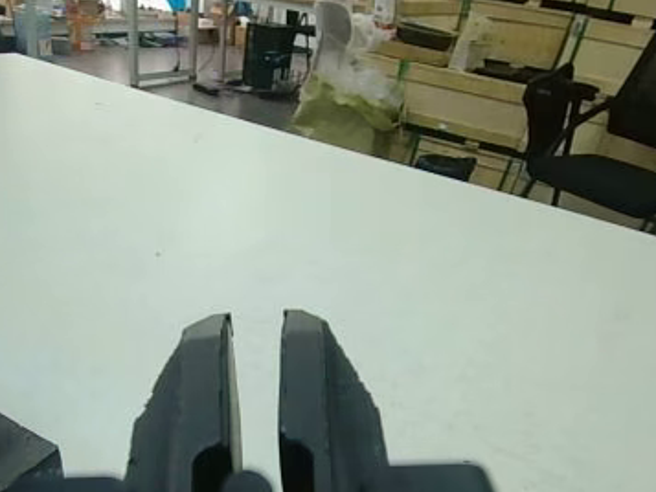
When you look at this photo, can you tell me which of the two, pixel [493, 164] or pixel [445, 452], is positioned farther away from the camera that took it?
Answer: pixel [493, 164]
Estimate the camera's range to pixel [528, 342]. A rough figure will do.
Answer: 0.3 m
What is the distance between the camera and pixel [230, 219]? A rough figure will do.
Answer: 0.4 m
